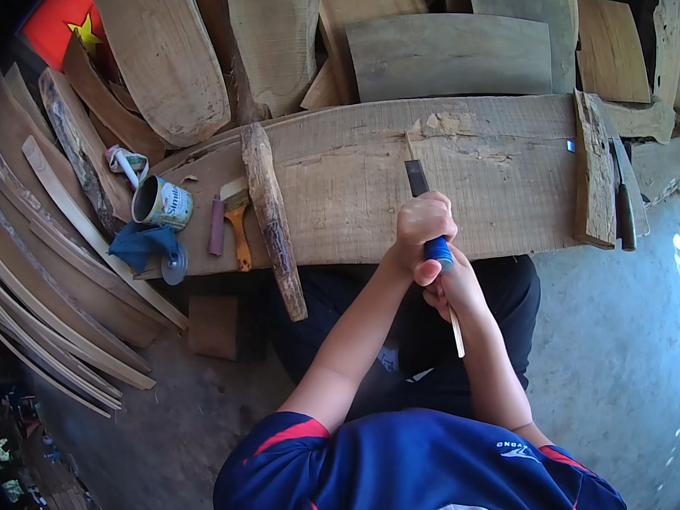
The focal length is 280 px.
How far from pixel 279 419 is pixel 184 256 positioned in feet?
1.422

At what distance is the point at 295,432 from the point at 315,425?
0.107ft

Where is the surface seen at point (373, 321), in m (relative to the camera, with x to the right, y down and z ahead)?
(0.045, 0.091, 0.371)

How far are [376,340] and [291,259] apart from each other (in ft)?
0.617

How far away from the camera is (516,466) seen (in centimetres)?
17.1

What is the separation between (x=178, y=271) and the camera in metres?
0.548

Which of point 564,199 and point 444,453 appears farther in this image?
point 564,199

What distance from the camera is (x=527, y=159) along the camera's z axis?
16.02 inches

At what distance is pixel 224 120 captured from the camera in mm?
594

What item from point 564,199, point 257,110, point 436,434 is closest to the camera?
point 436,434

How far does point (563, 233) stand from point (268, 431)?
531 millimetres

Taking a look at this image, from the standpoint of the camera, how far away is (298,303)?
44.1 centimetres

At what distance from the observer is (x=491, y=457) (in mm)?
193

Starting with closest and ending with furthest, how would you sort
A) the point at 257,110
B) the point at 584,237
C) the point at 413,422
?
the point at 413,422
the point at 584,237
the point at 257,110

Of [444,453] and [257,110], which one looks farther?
[257,110]

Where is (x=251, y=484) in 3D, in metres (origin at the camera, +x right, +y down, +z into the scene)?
(-0.077, 0.177, 0.157)

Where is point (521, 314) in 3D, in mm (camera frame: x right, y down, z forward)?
(329, 106, 425)

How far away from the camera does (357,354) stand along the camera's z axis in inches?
14.78

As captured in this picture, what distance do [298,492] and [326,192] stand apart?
1.457 ft

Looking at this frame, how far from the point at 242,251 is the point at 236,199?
108 millimetres

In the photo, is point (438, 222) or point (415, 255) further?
point (415, 255)

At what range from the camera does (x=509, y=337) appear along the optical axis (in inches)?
16.72

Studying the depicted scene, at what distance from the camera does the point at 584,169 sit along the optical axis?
34.6cm
